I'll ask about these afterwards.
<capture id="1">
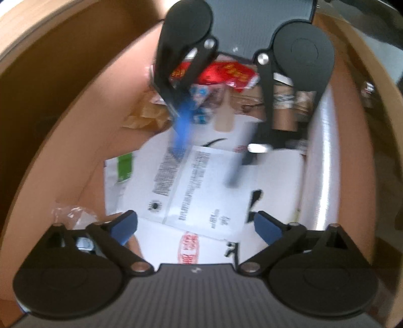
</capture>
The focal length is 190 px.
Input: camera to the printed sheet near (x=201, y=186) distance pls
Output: about 188 millimeters
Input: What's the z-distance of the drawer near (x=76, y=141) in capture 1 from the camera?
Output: about 197 millimeters
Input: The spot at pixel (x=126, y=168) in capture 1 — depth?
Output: about 222 millimeters
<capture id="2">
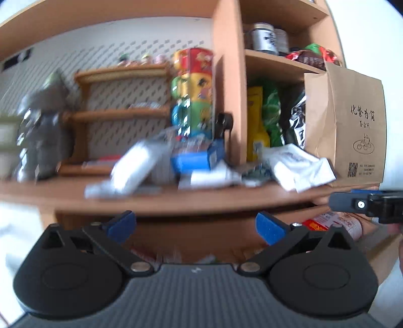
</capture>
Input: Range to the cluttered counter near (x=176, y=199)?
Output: about 275 millimeters
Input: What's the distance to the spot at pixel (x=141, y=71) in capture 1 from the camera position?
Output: about 265 millimeters
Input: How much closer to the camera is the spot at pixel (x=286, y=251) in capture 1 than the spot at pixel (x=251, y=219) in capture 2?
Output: 380 millimeters
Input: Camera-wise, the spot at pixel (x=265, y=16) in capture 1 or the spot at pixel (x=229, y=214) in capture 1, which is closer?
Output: the spot at pixel (x=265, y=16) in capture 1
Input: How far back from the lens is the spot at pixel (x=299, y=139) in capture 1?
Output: about 106 millimeters
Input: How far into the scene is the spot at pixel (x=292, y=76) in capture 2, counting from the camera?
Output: about 447 millimeters
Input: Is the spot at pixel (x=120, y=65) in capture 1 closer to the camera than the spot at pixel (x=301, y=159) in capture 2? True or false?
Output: true
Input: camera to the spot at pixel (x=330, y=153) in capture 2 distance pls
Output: about 314 millimeters
